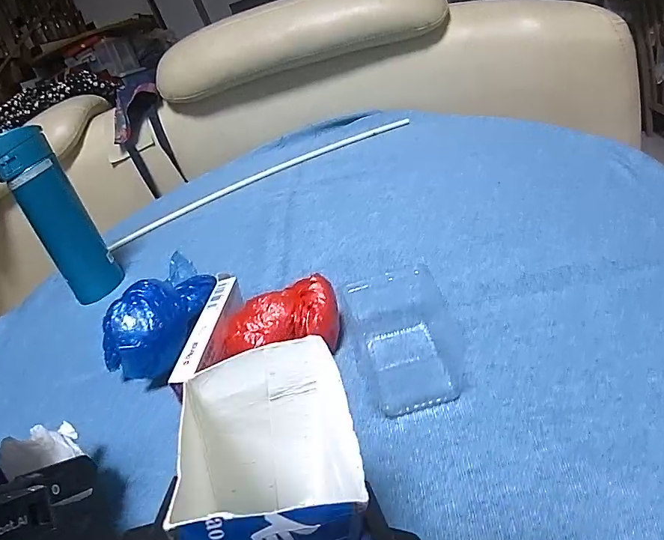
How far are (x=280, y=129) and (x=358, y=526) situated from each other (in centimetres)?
77.5

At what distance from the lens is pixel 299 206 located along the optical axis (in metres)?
0.52

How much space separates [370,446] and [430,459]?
33mm

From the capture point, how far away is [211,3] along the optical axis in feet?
13.00

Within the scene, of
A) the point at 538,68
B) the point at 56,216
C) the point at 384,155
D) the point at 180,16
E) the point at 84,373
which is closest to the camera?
the point at 84,373

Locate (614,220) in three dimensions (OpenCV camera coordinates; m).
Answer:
(0.244, -0.055, 0.343)

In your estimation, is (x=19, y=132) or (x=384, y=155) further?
(x=384, y=155)

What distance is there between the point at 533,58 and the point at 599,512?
2.406ft

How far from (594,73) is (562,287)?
23.99 inches

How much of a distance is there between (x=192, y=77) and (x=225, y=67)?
0.06 meters

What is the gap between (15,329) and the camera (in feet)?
1.58

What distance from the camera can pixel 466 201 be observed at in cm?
42.6

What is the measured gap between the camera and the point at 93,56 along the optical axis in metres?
2.81

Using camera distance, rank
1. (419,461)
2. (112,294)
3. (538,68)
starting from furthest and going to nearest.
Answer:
1. (538,68)
2. (112,294)
3. (419,461)

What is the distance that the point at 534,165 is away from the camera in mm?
466

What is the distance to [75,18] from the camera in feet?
12.31

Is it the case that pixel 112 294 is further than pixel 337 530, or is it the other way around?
pixel 112 294

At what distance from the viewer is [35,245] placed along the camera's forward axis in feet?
3.02

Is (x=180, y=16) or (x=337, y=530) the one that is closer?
(x=337, y=530)

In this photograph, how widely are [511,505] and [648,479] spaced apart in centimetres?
7.1

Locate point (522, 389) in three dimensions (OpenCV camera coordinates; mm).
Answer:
(104, 59, 227)

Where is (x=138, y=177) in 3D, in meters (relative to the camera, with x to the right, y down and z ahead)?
(-0.369, -0.196, 0.842)

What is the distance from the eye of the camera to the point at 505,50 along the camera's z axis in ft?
2.22
